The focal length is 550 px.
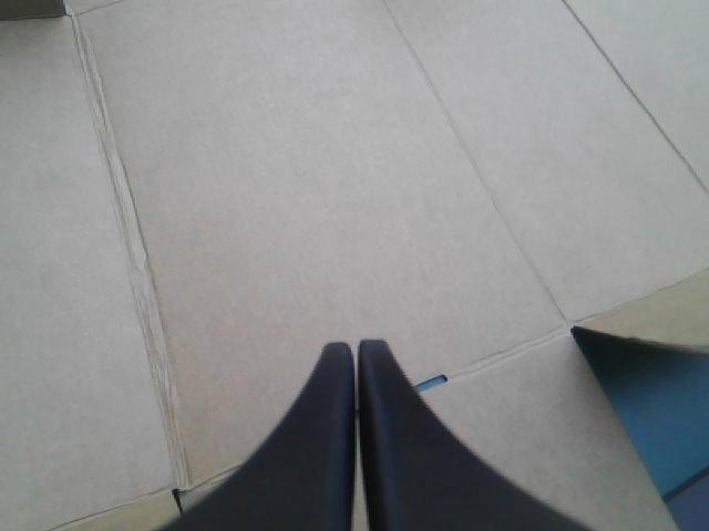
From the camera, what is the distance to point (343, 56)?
1.068 feet

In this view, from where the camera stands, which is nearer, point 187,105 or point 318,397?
point 318,397

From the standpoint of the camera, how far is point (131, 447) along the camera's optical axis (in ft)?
0.776

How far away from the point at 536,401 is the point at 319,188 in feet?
0.482

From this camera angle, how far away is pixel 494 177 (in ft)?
0.960

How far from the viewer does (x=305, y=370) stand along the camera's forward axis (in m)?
0.256

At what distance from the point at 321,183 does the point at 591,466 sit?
18.1 cm

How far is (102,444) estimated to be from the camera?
0.237 meters

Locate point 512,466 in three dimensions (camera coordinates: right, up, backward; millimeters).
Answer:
(69, -98, -236)

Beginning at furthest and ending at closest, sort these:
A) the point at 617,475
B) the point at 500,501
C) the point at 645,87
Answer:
the point at 645,87 > the point at 617,475 > the point at 500,501

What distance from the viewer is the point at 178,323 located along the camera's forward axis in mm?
260

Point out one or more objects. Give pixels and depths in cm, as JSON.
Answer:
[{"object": "box", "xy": [311, 166], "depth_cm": 29.6}]

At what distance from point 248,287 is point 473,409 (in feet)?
0.392

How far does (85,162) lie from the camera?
0.965 feet

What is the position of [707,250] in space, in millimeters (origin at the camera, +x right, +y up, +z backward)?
(178, -6, -276)

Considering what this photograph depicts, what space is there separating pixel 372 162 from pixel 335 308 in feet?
0.277

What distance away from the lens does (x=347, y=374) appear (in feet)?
0.327

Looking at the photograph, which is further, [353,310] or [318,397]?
[353,310]
